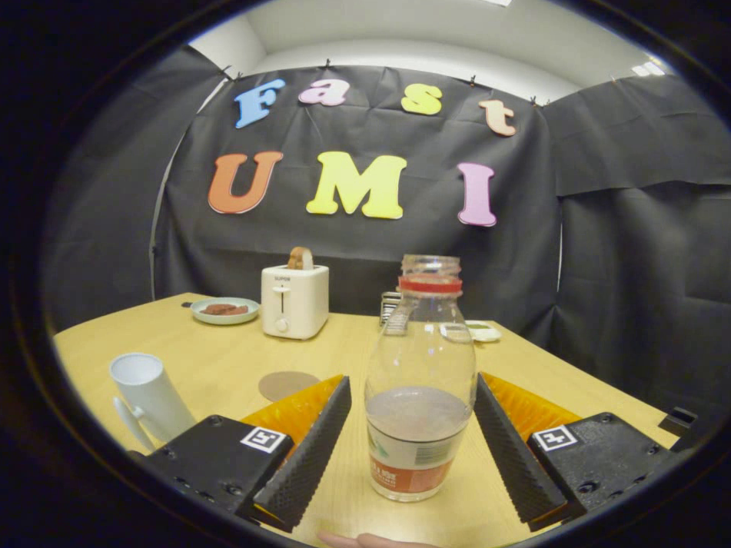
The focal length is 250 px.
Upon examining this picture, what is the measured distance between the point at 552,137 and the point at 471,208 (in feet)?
2.44

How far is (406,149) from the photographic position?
2.901ft

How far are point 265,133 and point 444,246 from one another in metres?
0.96

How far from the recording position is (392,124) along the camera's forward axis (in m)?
0.88

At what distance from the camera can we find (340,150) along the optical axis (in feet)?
2.90

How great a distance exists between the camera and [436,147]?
88.0 centimetres

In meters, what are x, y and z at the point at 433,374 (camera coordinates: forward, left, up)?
(0.100, -0.028, -0.051)

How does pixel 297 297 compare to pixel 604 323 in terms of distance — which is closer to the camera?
pixel 297 297

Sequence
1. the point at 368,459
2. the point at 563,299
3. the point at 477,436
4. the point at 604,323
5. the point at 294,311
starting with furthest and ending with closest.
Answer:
the point at 563,299
the point at 604,323
the point at 294,311
the point at 477,436
the point at 368,459

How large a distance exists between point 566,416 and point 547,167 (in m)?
1.26

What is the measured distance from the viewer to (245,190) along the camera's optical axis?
34.61 inches

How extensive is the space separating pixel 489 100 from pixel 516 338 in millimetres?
1290

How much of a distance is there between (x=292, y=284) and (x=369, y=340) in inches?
8.15

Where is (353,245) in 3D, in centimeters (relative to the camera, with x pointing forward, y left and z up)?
(86.8, 4.2, 11.3)

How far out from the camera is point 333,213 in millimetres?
873

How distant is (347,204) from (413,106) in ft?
2.08

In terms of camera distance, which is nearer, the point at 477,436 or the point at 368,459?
the point at 368,459

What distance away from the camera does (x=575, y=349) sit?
707mm

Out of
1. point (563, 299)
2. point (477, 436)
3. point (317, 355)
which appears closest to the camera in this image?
point (477, 436)

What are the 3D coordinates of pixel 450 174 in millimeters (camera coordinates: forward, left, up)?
(872, -312, 452)

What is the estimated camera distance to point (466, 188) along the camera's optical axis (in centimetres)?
86.4

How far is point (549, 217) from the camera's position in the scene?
84.3cm
